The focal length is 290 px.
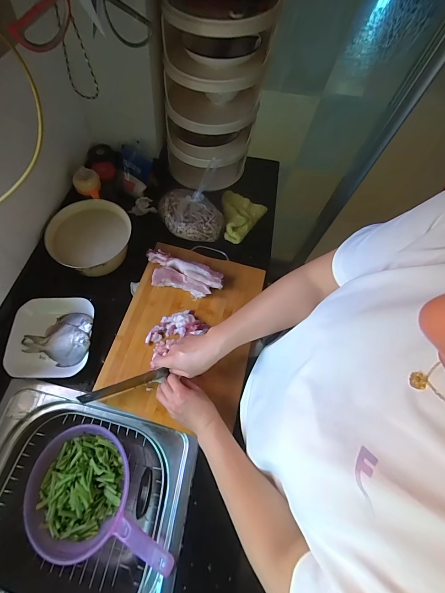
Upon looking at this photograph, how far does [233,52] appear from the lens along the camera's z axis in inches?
22.56

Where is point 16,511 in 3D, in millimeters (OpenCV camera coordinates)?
(-398, 406, 534)

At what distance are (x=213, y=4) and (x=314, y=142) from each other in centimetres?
61.2

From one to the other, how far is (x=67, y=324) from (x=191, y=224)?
0.389 m

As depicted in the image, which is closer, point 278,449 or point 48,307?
point 278,449

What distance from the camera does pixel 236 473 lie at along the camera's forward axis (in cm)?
44.7

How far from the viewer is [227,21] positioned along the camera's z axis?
51.3 cm

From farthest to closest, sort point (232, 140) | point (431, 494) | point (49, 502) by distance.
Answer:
point (232, 140)
point (49, 502)
point (431, 494)

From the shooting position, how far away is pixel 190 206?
2.511ft

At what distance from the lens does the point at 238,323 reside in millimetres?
498

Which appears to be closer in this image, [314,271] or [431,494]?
[431,494]

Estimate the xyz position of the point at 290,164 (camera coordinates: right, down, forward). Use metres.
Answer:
(0.253, -0.533, 1.155)

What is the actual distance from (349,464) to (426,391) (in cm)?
8.2

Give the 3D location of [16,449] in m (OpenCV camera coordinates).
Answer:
(-0.433, 0.314, 0.570)

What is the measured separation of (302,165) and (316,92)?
0.280 m

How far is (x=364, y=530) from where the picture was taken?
0.781ft

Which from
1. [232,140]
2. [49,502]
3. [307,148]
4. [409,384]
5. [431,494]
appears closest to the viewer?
[431,494]

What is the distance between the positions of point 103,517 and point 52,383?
280mm

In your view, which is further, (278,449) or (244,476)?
(244,476)

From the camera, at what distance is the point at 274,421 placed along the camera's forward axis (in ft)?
1.276

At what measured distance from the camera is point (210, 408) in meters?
0.531

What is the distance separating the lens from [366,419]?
27.0 centimetres

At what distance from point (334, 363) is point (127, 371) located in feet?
1.446
